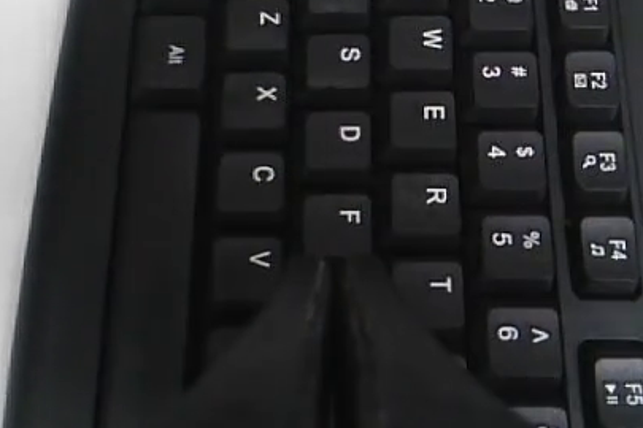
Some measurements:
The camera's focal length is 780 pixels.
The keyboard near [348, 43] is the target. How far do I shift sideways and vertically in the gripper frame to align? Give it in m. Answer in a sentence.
The sideways and vertical offset from the gripper's axis to the keyboard near [348, 43] is 0.005 metres right and 0.030 metres up.
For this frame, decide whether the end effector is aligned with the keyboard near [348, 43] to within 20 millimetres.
No
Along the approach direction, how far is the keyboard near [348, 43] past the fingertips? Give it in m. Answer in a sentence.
Only counting the approach direction, the keyboard near [348, 43] is forward of the fingertip plane by 0.074 metres.
